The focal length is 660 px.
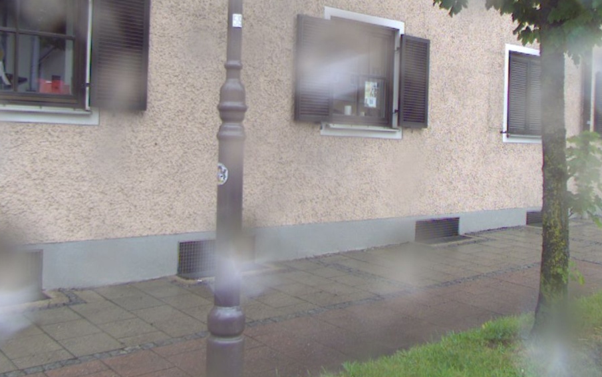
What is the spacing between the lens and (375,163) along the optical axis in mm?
8197

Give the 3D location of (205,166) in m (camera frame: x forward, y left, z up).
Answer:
(6.57, 0.96, 0.22)

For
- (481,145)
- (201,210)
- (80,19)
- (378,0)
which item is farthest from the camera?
(481,145)

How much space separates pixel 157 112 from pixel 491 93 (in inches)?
215

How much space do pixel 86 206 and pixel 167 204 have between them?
82 cm

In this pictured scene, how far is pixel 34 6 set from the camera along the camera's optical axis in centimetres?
837

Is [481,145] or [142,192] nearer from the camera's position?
[142,192]

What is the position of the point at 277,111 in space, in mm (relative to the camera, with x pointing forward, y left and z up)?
(7128, 263, 806)

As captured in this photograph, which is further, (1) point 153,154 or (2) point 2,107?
(1) point 153,154

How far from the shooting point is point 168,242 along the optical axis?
20.8 feet

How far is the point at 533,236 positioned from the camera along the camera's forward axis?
9345mm

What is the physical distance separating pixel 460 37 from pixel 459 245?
2.79 m

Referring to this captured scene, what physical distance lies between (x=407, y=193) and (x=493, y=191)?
1929mm

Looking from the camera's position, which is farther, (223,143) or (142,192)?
(223,143)

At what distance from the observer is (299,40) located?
282 inches

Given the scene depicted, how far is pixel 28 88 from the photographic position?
5445mm

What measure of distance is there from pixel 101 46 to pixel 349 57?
26.6ft

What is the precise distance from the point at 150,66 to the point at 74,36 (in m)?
0.75

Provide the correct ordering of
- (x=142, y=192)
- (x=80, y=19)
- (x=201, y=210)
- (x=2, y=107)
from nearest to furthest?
1. (x=2, y=107)
2. (x=80, y=19)
3. (x=142, y=192)
4. (x=201, y=210)

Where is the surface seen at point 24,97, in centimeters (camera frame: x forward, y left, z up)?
(539, 232, 73)

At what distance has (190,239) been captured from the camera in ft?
22.1

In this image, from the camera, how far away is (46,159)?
18.1ft

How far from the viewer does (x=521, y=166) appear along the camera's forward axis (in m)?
10.4
